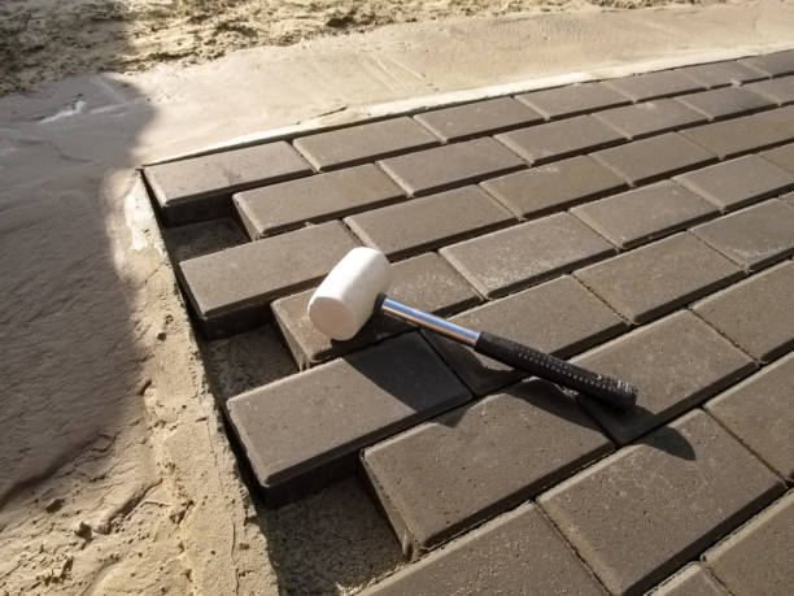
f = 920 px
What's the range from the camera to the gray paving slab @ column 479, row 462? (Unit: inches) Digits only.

30.0

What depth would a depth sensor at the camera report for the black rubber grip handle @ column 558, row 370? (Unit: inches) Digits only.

31.2

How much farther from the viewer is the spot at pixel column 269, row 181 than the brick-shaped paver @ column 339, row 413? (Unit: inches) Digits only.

10.4

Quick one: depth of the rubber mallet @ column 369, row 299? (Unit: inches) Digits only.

32.3

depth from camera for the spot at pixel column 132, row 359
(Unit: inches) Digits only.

33.3

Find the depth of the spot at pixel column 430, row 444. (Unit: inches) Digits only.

30.4

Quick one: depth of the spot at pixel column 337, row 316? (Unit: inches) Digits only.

31.6

